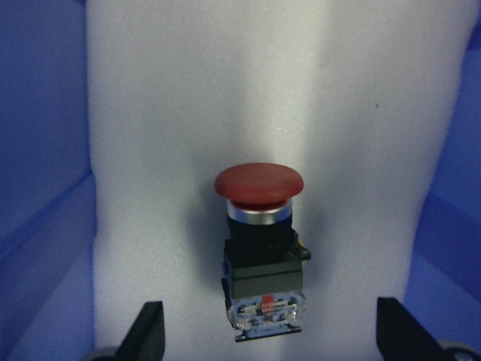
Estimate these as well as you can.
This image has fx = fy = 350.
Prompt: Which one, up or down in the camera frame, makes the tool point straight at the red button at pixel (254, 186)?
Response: up

